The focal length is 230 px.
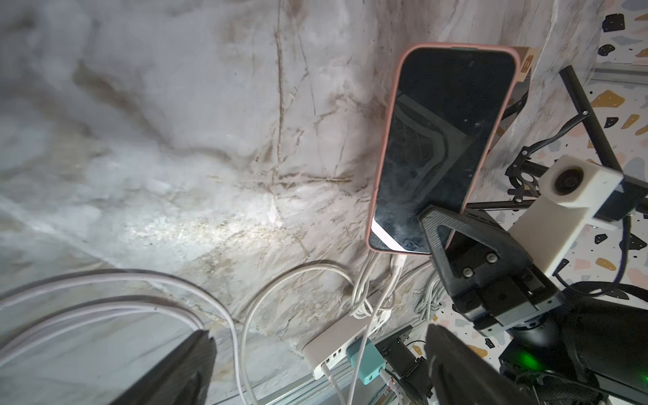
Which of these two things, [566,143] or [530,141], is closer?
[530,141]

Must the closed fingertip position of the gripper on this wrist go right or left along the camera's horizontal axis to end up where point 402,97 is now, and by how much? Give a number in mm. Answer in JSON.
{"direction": "right", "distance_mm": 54}

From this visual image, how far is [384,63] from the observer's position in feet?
0.572

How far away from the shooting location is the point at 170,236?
142 mm

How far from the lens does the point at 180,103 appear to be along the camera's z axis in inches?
4.49

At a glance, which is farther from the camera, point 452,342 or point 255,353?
point 255,353

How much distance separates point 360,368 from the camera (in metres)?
0.325

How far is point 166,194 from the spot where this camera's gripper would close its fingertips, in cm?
11.2

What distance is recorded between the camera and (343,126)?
18.0 centimetres

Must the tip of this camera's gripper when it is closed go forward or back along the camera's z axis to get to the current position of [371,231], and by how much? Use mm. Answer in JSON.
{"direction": "forward", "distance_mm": 102}

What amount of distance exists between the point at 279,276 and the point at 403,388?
534mm

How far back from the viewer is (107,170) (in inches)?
4.35

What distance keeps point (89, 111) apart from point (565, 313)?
359 millimetres

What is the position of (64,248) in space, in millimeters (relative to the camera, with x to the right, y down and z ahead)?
(-129, 18, 115)

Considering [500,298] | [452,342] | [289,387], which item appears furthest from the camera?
[289,387]

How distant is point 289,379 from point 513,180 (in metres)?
0.535

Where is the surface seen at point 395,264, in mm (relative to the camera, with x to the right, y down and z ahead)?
(119, 80, 357)

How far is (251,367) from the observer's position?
0.273 metres

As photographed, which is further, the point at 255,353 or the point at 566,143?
the point at 566,143

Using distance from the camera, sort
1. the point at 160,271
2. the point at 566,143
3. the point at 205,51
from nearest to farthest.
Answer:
1. the point at 205,51
2. the point at 160,271
3. the point at 566,143

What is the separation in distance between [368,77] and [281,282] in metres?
0.187

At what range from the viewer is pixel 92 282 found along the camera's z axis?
12.6 centimetres

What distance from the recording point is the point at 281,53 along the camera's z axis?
130 mm

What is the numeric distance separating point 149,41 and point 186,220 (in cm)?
8.8

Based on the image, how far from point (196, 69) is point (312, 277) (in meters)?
0.205

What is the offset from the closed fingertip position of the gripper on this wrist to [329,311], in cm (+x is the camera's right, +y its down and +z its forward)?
(1.3, 8.3, 22.4)

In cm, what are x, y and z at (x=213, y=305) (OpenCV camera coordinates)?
(-8.7, 7.2, 18.6)
